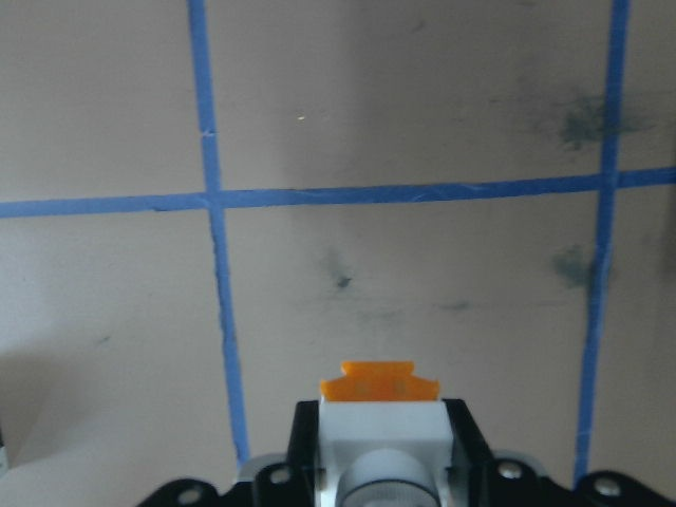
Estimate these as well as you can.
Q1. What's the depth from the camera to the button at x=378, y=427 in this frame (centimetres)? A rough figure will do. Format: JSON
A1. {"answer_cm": 13}

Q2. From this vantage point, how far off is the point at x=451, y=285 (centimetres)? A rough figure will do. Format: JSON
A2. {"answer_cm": 32}

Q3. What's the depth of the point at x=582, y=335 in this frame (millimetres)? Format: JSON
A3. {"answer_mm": 325}

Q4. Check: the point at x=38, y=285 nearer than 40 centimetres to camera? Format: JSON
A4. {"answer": true}

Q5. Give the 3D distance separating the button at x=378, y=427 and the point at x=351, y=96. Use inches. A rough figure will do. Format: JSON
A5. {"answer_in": 8}

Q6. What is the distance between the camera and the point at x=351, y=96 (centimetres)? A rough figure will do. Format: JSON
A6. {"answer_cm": 29}

